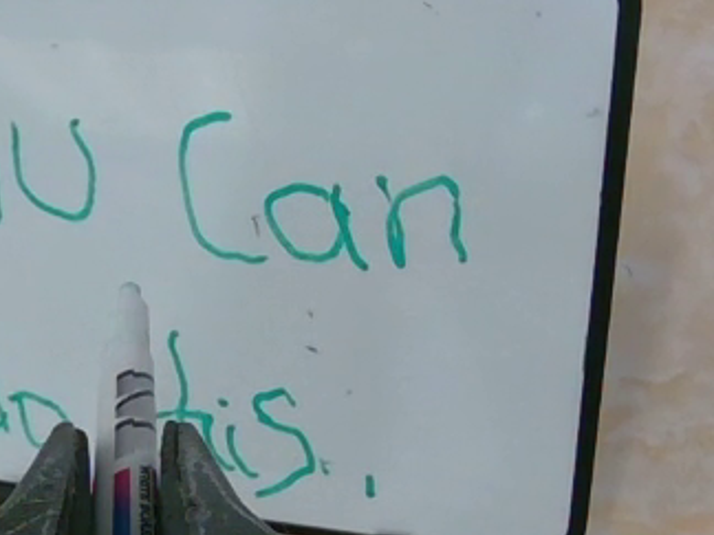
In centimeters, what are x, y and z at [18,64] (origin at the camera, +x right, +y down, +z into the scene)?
(-11.3, -6.8, 30.7)

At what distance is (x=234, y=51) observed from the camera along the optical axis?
0.29 metres

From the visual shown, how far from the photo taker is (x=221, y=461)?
14.02 inches

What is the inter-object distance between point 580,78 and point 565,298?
6.6 centimetres

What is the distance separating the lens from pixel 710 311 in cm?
43.5

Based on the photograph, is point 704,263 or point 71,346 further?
point 704,263

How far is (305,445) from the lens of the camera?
0.35 meters

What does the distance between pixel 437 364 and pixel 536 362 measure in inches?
1.20

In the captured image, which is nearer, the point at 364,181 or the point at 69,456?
the point at 69,456

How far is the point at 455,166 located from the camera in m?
0.30

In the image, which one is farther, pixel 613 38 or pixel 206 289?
pixel 206 289

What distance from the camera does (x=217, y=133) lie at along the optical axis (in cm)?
30.4

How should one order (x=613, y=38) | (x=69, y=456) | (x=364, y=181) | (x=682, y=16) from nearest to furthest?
1. (x=69, y=456)
2. (x=613, y=38)
3. (x=364, y=181)
4. (x=682, y=16)

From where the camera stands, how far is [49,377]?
0.36m

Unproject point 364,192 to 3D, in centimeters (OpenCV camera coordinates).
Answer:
(0.1, -2.3, 30.4)

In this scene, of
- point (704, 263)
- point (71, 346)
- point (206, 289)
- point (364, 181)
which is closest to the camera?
point (364, 181)

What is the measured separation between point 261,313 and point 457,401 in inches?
2.80

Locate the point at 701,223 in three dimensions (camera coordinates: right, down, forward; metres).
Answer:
(0.147, -0.019, 0.458)

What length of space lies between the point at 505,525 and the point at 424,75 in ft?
0.52

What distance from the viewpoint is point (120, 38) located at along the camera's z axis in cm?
29.7

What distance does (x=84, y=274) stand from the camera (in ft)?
1.10

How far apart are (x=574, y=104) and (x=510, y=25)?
0.03 meters

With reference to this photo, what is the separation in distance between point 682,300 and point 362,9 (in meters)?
0.22
